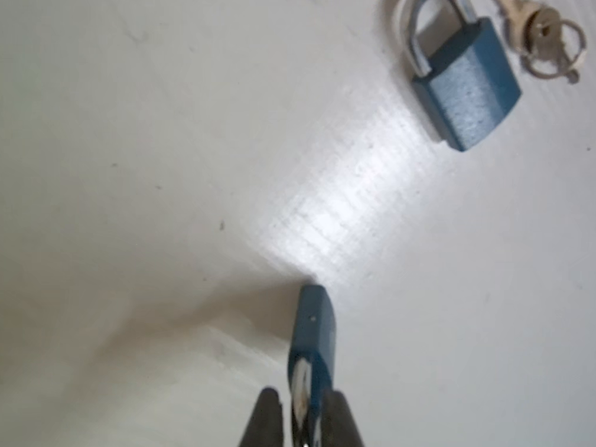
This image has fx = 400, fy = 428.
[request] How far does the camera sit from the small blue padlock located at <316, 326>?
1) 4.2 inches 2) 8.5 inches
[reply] 1)
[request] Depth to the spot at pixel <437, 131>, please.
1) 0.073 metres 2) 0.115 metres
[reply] 2)
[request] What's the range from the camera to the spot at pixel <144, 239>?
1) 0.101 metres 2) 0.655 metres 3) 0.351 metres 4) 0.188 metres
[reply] 1)
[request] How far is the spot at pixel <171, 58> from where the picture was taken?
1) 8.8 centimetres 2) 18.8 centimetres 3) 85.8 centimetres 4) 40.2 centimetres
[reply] 1)
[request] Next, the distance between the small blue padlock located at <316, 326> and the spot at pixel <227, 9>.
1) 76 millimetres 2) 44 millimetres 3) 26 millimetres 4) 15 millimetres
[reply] 1)
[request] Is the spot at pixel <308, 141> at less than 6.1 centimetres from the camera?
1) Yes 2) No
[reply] 2)
